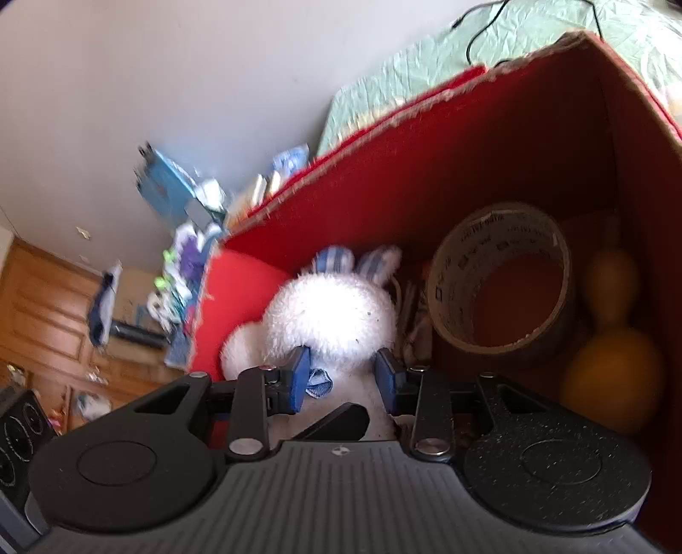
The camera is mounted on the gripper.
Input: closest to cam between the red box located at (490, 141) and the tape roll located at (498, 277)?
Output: The red box is in front.
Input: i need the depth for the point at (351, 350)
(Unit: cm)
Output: Around 13.1 centimeters.
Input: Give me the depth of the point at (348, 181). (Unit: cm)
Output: 17.3 centimeters, roughly.
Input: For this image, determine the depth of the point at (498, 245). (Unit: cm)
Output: About 18.3 centimeters.
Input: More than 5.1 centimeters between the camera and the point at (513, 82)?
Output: Yes
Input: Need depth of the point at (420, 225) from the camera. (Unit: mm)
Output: It's 199 millimeters away.
